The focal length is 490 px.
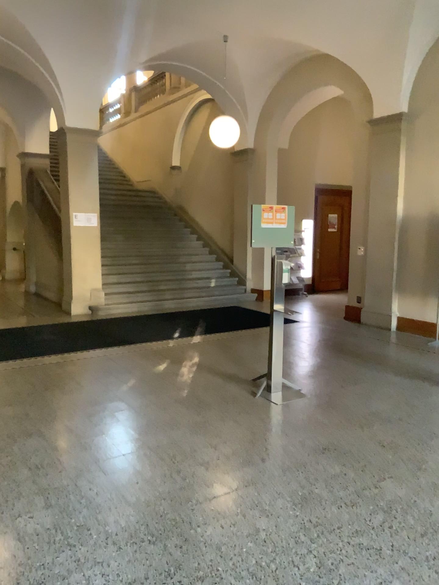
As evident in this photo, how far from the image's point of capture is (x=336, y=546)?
246 cm

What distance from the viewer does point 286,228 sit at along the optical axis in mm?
4660

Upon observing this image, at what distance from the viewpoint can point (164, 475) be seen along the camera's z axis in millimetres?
3109

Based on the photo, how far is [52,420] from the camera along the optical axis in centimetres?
394

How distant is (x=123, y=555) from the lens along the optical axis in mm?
2359

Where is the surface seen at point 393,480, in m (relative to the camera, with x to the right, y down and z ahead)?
(1.11, 1.23, 3.09)

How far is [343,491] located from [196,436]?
1.18 metres

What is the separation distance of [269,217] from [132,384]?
84.3 inches

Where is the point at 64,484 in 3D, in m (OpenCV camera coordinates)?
(-0.94, 1.21, 2.98)

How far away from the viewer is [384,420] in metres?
4.05

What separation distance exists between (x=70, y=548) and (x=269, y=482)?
4.05 feet

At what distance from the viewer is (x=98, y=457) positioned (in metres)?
3.34

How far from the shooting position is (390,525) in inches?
104

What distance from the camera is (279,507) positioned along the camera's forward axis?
278 centimetres

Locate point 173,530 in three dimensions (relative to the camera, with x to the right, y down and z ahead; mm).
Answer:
(-234, 1277, 2555)
